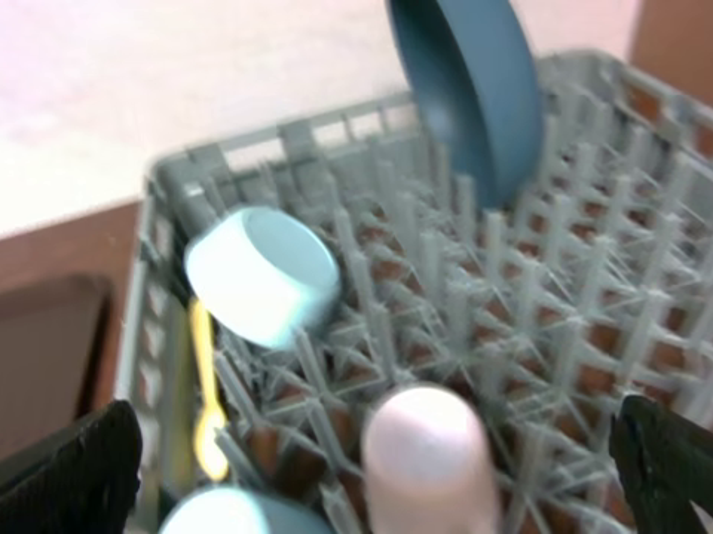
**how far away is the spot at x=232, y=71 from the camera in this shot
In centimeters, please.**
About 55.3 centimeters.

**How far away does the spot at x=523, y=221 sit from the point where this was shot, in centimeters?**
About 45.1 centimeters.

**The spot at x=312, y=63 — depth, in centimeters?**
About 56.9 centimeters.

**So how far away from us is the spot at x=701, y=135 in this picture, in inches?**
About 16.6 inches.

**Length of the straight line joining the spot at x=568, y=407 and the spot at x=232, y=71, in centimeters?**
About 48.7 centimeters.

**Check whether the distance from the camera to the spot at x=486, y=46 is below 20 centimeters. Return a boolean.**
False

